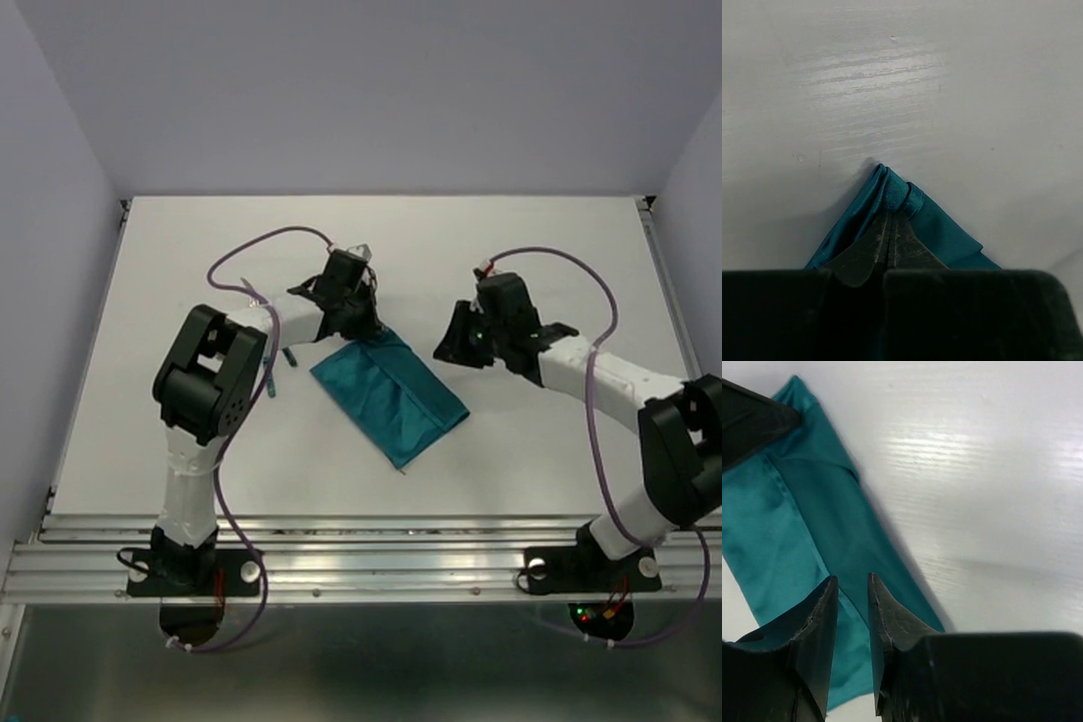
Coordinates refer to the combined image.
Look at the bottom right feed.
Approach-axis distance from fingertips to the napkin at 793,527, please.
8.8 centimetres
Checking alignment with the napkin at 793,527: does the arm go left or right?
left
